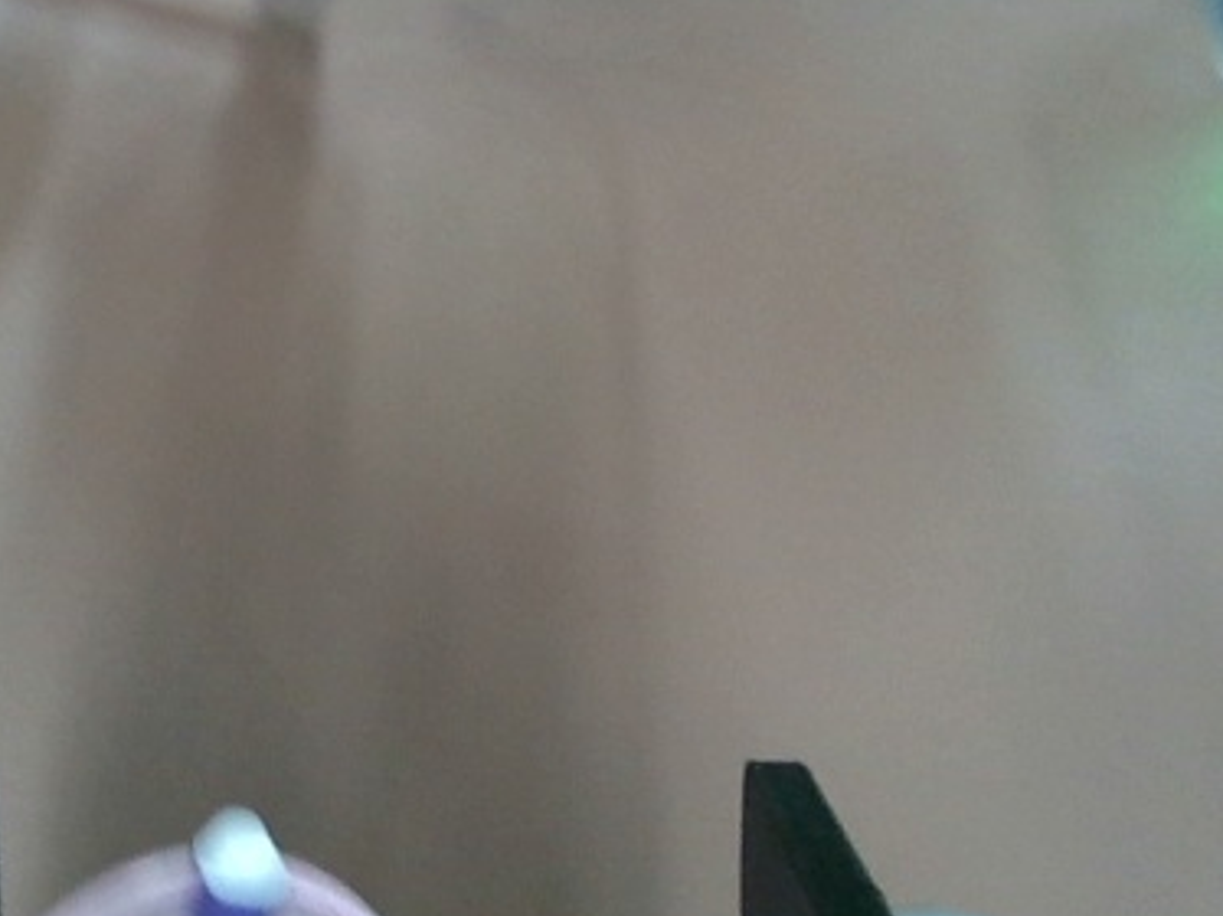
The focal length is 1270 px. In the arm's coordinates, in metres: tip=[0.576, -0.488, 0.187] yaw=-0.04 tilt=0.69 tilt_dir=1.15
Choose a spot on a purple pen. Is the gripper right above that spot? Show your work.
Purple pen: pixel (240, 868)
Where the gripper would land: (263, 881)
Offset right in the image ≈ -0.004 m
Offset up in the image ≈ 0.003 m
Image right, in the arm's axes = (cos(yaw), sin(yaw)) = (cos(-0.04), sin(-0.04)) = (0.999, -0.040)
Image up, in the arm's axes = (-sin(yaw), cos(yaw)) = (0.040, 0.999)
Move = offset right × image right + offset up × image up = -0.004 × (0.999, -0.040) + 0.003 × (0.040, 0.999) = (-0.004, 0.003) m
Goal = tip + move = (0.576, -0.488) + (-0.004, 0.003) = (0.572, -0.485) m
Length of the move = √((-0.004)² + 0.003²) = 0.005 m
Lined up (within 0.02 m)? 0.005 < 0.02, so yes
